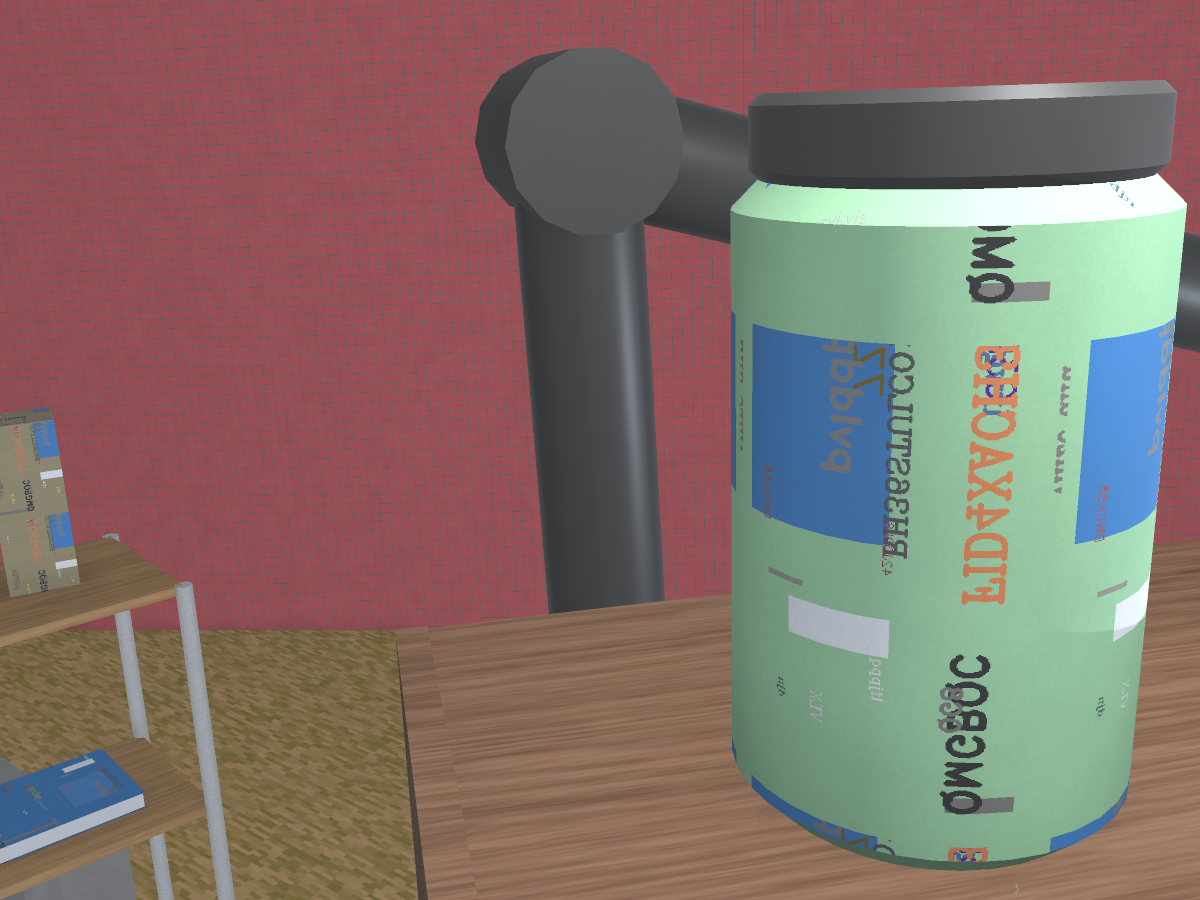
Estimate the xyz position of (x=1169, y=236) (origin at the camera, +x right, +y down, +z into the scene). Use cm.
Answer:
(9.0, -3.4, 19.3)

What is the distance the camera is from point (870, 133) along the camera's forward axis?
0.610 feet

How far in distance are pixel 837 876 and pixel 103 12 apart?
373.6 centimetres

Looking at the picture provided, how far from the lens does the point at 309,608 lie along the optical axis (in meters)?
3.882

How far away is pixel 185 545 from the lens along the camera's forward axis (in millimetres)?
3851

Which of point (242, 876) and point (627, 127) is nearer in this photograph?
point (627, 127)

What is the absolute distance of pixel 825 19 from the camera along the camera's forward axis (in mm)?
3283

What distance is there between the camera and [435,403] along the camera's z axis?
3.662 m

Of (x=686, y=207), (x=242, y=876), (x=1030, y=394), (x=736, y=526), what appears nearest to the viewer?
(x=1030, y=394)

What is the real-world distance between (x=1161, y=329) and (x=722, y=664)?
0.140 metres

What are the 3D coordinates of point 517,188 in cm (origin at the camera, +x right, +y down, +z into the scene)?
(-2.8, -9.0, 41.9)

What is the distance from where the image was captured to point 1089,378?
189 mm

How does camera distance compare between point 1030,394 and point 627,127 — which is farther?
point 627,127

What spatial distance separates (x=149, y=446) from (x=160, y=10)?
1.283 metres

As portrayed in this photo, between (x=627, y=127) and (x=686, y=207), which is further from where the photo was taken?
(x=686, y=207)

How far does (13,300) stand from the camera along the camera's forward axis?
3665 millimetres

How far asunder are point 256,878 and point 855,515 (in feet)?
8.976

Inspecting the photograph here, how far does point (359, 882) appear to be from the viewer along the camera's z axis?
103.35 inches

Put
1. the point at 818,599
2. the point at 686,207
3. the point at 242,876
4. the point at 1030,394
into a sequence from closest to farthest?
1. the point at 1030,394
2. the point at 818,599
3. the point at 686,207
4. the point at 242,876

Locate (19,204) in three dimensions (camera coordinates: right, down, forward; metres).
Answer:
(-1.711, -0.723, 3.581)

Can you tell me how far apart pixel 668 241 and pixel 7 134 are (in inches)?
76.46

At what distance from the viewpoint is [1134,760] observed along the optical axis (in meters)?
0.252
